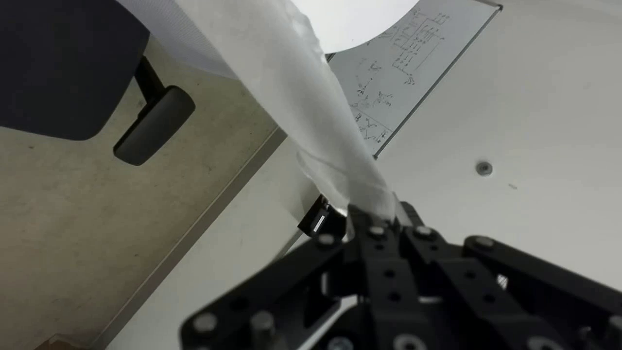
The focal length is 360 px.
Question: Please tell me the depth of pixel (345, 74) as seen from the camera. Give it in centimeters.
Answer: Estimated at 178.8 cm.

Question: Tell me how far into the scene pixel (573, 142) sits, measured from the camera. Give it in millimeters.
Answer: It's roughly 1236 mm from the lens.

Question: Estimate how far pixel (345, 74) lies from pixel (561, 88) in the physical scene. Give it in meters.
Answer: About 0.908 m, straight-line.

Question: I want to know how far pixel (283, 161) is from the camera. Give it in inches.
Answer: The camera is 71.0 in from pixel (283, 161).

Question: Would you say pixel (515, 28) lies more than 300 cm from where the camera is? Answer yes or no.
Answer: No

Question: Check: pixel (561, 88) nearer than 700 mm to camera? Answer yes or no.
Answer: No

